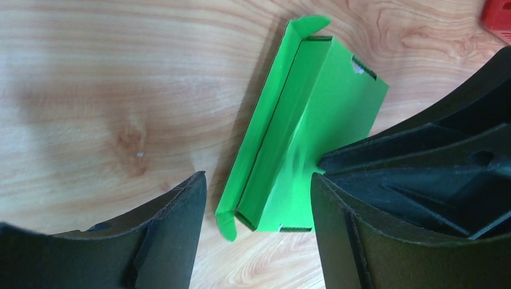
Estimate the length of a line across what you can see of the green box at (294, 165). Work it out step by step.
Physical size ~ 12.5 cm
Edges: (269, 231), (342, 45)
Size in the image = sqrt((342 - 269)**2 + (231 - 45)**2) = 200 px
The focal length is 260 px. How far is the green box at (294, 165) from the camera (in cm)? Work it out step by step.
Depth = focal length * physical size / size in the image = 260 * 12.5 / 200 = 16.2 cm
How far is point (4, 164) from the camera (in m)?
0.10
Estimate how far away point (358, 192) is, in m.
0.15
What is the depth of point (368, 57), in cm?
21.4
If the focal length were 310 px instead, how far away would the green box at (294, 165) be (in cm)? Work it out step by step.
Depth = focal length * physical size / size in the image = 310 * 12.5 / 200 = 19.4 cm
